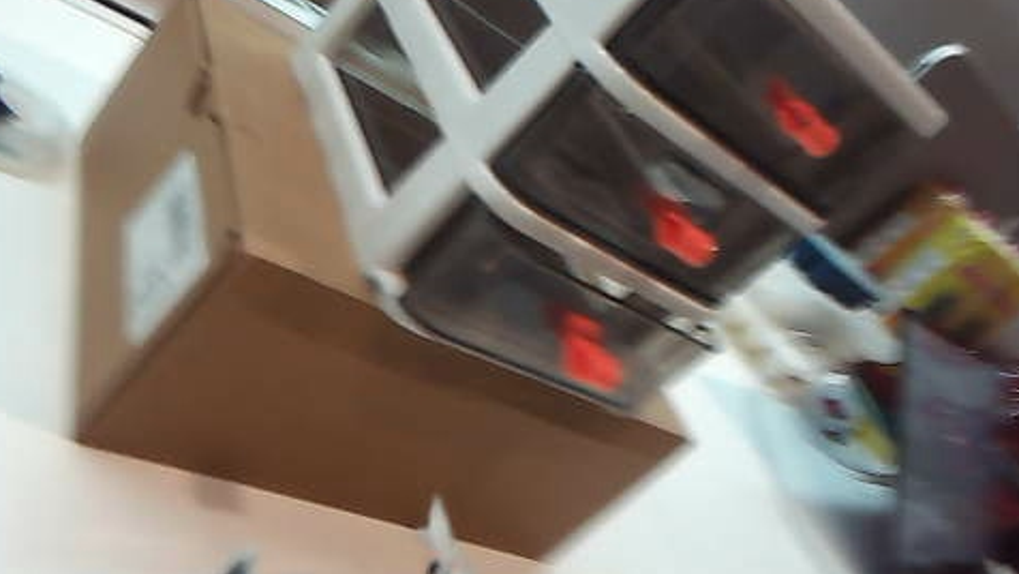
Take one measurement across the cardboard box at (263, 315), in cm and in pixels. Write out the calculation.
True size ≈ 24.9 cm
Endpoints: (86, 143), (504, 549)
Size in the image = √((504 − 86)² + (549 − 143)²) = 583 px
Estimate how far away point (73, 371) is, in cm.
32.3
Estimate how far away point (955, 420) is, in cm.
78.1
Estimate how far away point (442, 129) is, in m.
0.314
